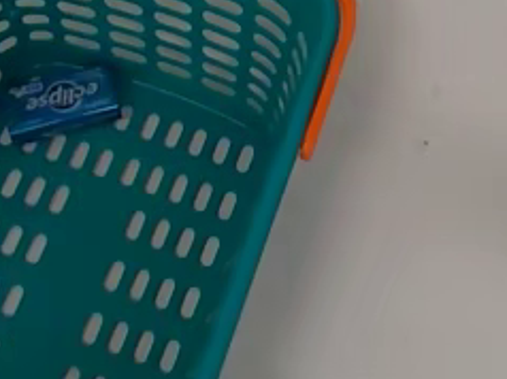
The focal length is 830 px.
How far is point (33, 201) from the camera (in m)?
0.579
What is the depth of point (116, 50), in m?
0.590
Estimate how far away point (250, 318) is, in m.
0.417
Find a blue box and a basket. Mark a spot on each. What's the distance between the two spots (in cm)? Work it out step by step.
Blue box: pixel (62, 103), depth ≈ 58.1 cm
Basket: pixel (320, 58), depth ≈ 40.0 cm
Difference across the image ≈ 17.3 cm
Depth difference = 58.1 − 40.0 = 18.1 cm
Distance = √(difference across the image² + depth difference²) = √(17.3² + 18.1²) = 25.0 cm
